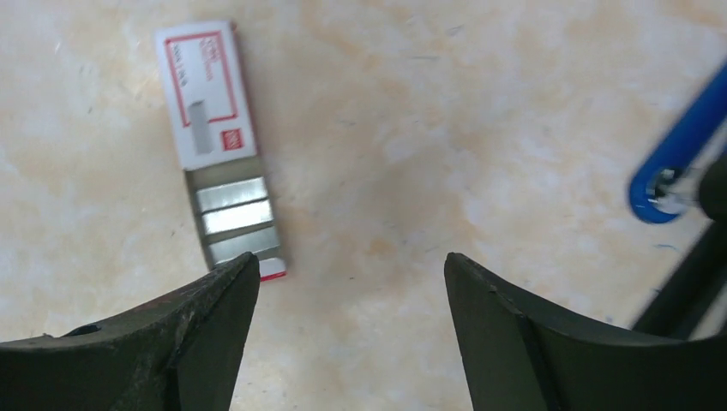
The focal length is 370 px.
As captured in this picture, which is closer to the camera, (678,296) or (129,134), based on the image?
(129,134)

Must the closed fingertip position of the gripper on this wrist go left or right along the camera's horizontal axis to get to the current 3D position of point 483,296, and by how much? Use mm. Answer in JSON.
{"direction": "right", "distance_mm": 38}

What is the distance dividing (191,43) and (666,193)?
0.277 m

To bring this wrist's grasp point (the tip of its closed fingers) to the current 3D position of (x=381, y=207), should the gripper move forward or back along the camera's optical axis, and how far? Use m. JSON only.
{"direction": "forward", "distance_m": 0.059}

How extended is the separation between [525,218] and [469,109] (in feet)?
0.236

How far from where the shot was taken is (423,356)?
213mm

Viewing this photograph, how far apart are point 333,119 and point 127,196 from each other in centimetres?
11.6

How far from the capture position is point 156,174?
0.195 metres

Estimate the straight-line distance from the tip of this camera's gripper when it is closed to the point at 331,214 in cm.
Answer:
6.0

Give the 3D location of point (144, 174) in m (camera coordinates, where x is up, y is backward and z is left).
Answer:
(0.018, -0.194, 0.116)

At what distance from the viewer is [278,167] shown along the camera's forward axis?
0.201 m

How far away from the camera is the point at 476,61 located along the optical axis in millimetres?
211

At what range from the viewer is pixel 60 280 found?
191 millimetres

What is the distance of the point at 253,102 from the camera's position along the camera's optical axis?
0.652 feet

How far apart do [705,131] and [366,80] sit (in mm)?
206

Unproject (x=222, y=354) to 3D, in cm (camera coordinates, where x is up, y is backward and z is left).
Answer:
(-4.3, -10.8, 4.2)

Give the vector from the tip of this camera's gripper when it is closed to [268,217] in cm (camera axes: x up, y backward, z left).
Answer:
(1.6, -4.9, 4.7)

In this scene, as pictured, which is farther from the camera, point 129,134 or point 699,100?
point 699,100

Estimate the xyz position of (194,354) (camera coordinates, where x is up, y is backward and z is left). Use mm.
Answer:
(-36, -89, 41)

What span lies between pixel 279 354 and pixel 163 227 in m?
0.093

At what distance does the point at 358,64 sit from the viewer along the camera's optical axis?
204 mm

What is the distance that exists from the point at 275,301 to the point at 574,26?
0.773 feet

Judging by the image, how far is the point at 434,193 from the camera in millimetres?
211

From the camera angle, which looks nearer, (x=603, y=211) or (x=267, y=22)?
(x=267, y=22)

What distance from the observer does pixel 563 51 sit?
0.710 feet
